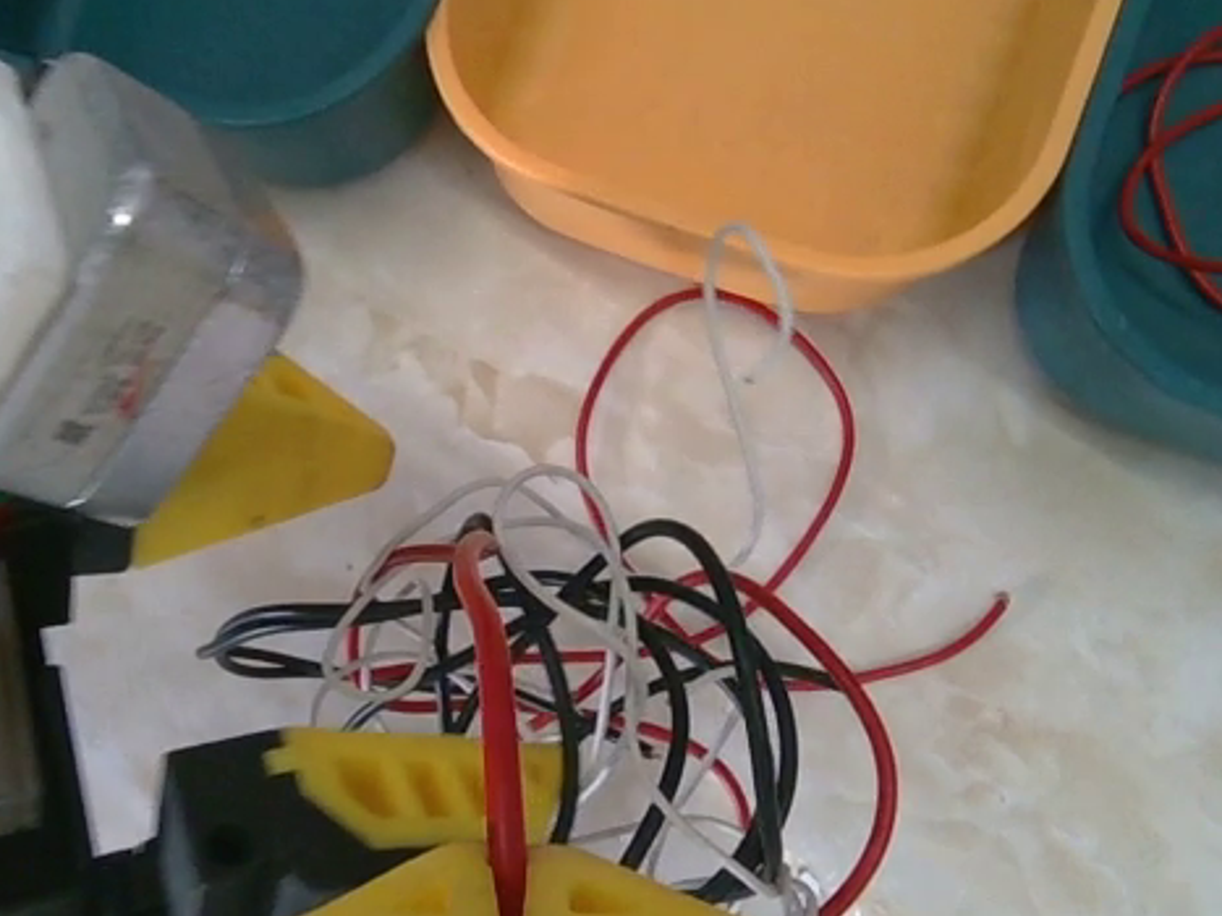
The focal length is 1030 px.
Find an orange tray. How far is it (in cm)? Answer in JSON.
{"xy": [846, 64], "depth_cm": 31.5}
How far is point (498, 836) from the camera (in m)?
0.088
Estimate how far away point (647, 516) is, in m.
0.306
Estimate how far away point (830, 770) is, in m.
0.291
